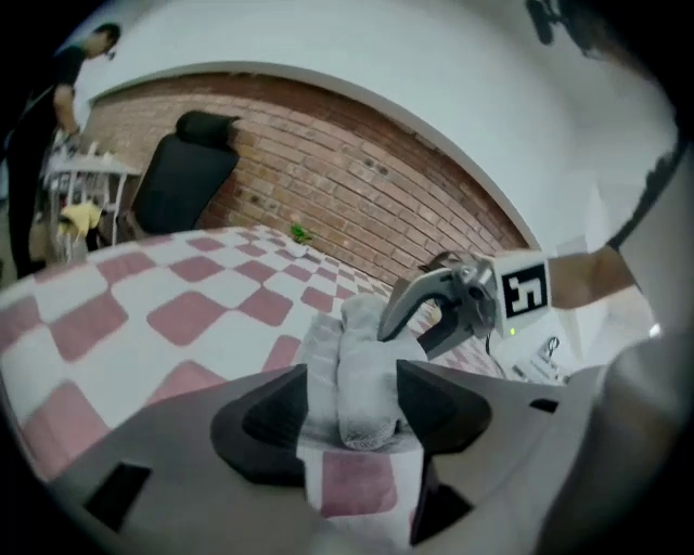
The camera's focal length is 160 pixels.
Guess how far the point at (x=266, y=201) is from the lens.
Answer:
64.0 cm.
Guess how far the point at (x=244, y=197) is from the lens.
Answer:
62.7 cm.
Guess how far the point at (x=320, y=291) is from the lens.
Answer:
36.3 cm.
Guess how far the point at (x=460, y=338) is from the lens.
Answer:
17.3 cm.
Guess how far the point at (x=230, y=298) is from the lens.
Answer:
19.7 cm.
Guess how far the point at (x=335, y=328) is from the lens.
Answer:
24.1 cm.
